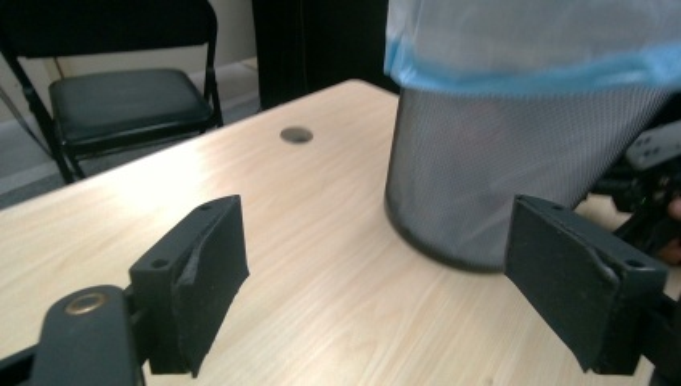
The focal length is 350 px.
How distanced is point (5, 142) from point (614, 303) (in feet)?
6.175

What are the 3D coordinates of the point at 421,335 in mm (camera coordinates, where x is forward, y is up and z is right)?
(300, -122, 70)

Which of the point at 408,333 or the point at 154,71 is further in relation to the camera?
the point at 154,71

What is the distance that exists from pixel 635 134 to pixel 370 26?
4.410 feet

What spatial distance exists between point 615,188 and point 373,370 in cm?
34.3

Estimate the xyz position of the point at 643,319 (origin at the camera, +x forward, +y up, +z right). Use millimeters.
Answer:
(64, -23, 56)

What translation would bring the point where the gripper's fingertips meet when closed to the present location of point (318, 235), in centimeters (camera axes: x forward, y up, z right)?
(26.2, -3.8, -3.3)

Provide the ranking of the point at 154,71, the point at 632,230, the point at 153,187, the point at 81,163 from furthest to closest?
the point at 81,163
the point at 154,71
the point at 153,187
the point at 632,230

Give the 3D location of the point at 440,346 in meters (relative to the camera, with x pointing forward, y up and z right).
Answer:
(0.294, -0.130, 0.085)

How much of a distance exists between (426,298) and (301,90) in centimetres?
155.2

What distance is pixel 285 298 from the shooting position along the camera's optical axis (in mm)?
313

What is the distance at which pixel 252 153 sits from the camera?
1.567 feet

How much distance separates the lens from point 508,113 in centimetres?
24.7

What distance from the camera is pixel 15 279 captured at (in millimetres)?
298

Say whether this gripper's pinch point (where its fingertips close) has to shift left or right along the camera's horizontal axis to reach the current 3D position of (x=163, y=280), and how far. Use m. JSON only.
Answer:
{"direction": "left", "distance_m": 0.042}

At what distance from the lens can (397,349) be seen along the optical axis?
0.288m

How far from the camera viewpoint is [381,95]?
0.668 m

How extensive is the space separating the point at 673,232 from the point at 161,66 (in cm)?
168.0

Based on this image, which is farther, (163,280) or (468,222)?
(468,222)

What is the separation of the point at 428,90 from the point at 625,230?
258 mm

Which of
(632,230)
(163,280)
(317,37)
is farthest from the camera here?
(317,37)

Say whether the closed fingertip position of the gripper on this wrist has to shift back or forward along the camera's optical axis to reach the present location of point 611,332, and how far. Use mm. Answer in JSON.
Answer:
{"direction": "back", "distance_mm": 48}

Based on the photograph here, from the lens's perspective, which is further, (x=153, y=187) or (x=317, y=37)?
(x=317, y=37)

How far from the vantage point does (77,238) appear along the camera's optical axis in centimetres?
33.6

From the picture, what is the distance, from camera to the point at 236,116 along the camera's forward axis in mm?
1835

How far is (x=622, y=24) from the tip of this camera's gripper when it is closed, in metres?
0.180

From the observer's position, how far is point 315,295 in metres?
0.319
